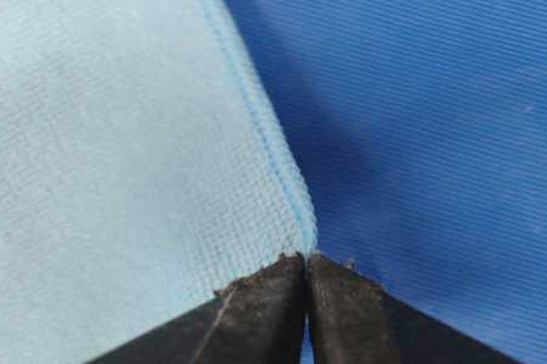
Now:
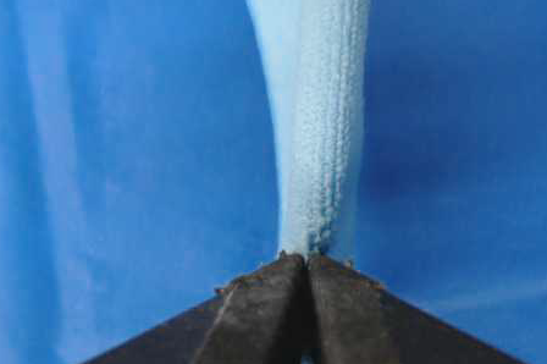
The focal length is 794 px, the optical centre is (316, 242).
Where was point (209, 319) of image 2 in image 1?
on the gripper
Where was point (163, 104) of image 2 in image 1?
out of view
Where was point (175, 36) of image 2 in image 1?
out of view
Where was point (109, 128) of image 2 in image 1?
out of view
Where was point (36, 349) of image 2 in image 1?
out of view
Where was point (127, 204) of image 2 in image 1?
out of view
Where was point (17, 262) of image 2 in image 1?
out of view
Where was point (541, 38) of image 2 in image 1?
out of view
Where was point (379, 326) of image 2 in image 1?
on the gripper
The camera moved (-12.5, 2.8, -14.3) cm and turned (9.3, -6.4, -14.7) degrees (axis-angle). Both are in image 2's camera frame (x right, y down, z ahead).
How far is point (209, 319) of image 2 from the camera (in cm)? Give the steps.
In image 1: it moves with the camera, so can't triangulate
Depth by eye ≈ 10.8 cm
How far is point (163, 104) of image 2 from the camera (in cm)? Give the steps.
In image 1: out of view, so can't triangulate
Depth by eye ≈ 37.5 cm
